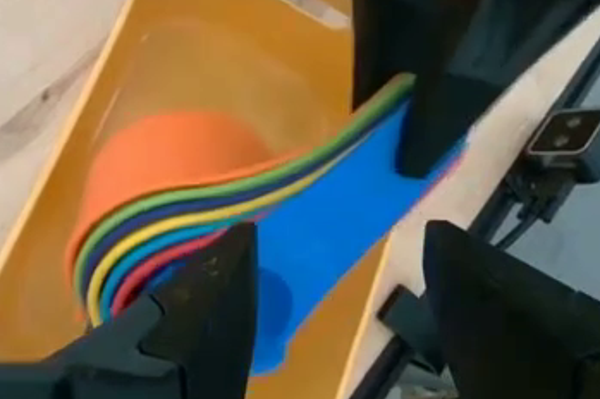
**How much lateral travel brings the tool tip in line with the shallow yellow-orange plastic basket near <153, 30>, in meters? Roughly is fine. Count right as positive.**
-0.08

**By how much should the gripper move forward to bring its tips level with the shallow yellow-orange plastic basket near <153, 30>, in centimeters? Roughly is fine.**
19

